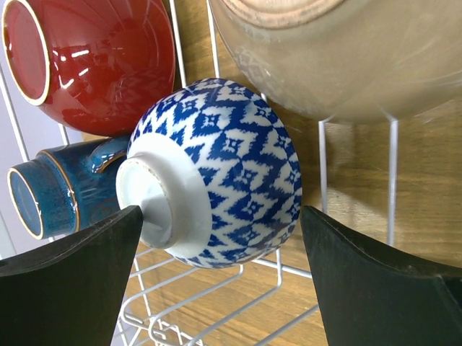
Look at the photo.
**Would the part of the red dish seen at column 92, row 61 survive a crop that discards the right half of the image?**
yes

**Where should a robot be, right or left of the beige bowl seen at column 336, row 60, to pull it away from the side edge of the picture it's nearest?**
left

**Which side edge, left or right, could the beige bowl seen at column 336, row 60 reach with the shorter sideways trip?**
right

